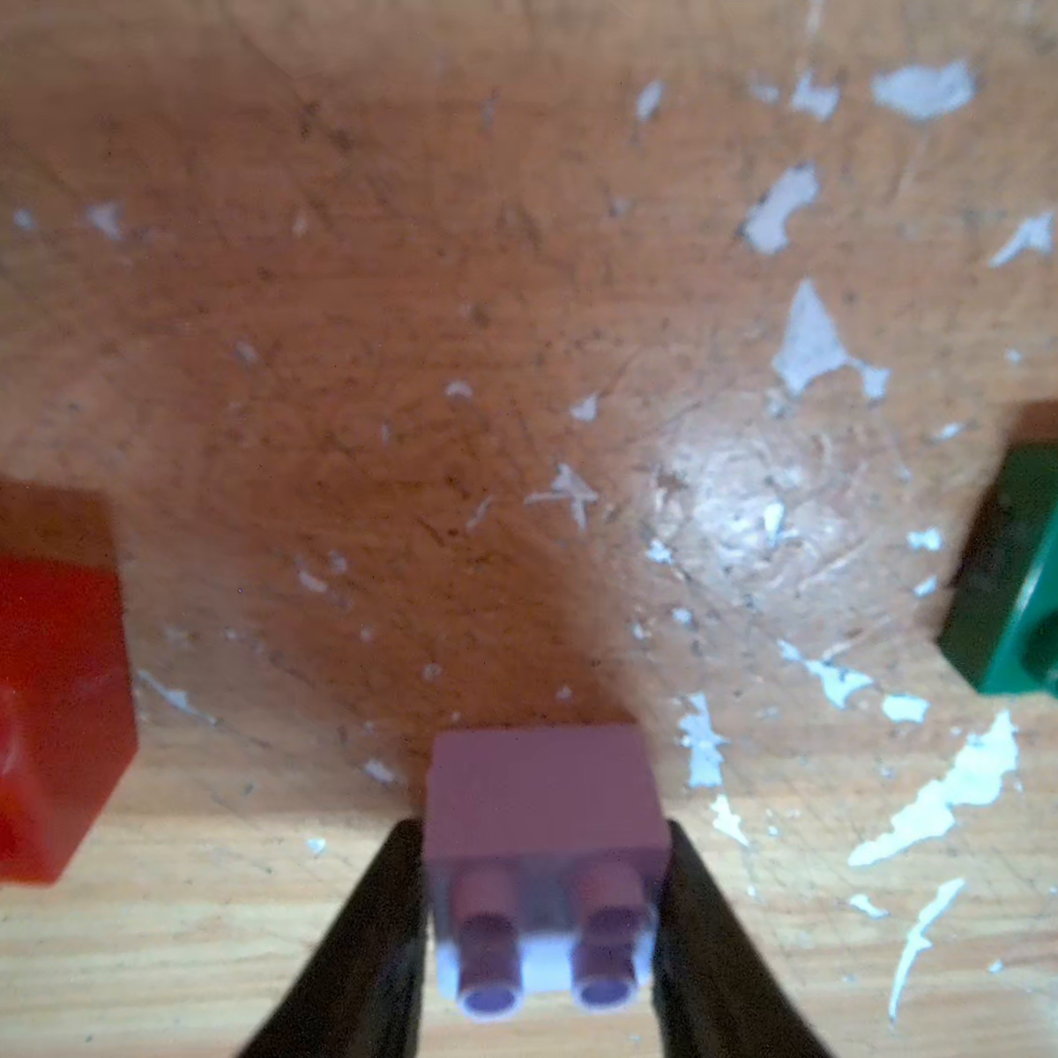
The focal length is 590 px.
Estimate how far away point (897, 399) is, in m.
0.070
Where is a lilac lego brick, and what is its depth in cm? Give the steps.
Location: (547, 850)
Edge pixels: (428, 877), (665, 866)
Span in the image = √((665 - 428)² + (877 - 866)²) = 237 px
Actual span ≈ 3.0 cm
Depth = focal length × actual span / span in the image = 590 × 3.0 / 237 = 7.5 cm
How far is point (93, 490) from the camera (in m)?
0.069
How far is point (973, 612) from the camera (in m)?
0.081
